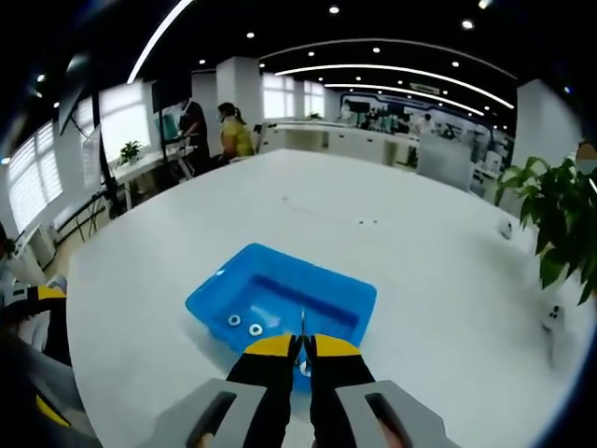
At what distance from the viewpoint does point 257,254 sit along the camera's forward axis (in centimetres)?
25.1

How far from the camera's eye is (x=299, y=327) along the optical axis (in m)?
0.209

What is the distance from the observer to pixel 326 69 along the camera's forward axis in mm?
3902

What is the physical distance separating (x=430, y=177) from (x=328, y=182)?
1.022 meters

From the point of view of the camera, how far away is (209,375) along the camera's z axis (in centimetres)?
15.4

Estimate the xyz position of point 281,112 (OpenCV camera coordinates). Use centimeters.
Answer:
(-54.4, -344.3, 459.5)

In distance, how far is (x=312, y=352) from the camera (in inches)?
3.11

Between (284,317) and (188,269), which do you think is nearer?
(284,317)

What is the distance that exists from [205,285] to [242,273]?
0.189ft

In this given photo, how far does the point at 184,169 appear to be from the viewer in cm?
179.1

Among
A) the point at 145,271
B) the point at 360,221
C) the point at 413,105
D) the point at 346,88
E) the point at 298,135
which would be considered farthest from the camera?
the point at 346,88

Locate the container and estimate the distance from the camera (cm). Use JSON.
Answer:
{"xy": [215, 302], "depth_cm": 21.1}

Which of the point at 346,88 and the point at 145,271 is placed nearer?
the point at 145,271

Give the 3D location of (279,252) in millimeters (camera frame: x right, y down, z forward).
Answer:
(-26, 17, 235)

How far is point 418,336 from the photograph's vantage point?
0.617 ft

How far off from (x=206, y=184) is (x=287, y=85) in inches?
215.85

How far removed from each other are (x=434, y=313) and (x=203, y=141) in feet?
8.522

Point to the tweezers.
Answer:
(303, 328)

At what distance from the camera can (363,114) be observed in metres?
4.150
